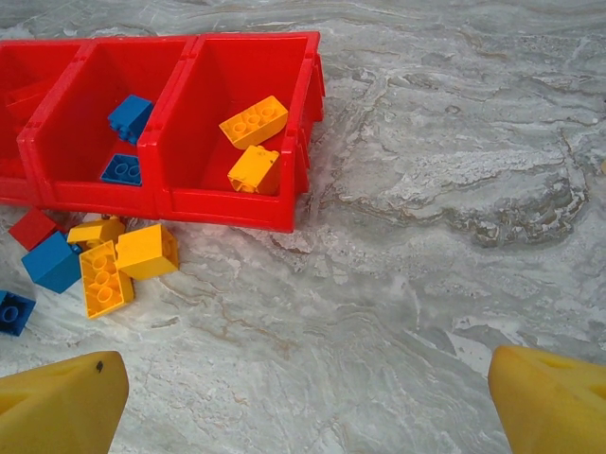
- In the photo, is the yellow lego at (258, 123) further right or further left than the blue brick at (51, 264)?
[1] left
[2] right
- 2
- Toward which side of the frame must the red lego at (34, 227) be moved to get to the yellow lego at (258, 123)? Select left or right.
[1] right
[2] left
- 1
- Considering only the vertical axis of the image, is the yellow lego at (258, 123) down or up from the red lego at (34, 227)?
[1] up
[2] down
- 1
